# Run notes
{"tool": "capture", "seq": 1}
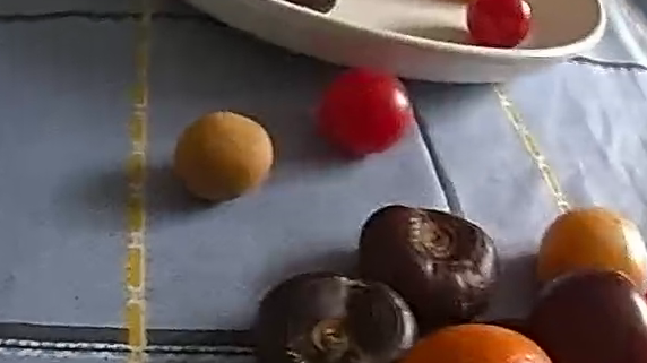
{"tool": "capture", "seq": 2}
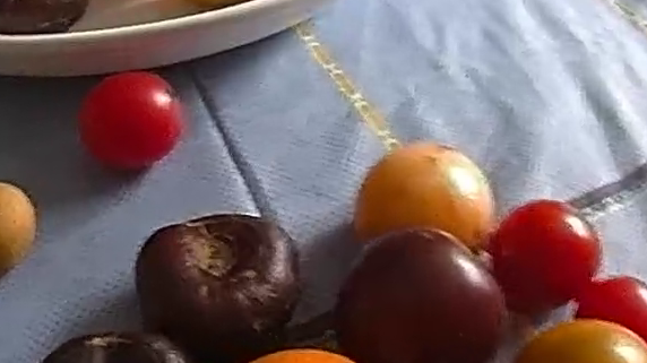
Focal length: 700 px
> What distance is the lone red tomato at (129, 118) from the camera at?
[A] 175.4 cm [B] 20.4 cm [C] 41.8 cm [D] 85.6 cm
B
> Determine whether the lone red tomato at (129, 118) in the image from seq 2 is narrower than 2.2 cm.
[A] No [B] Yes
A
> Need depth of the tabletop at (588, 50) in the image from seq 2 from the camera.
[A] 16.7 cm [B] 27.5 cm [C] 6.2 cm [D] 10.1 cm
B
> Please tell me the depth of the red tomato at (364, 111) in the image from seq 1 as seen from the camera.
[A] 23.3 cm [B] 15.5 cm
A
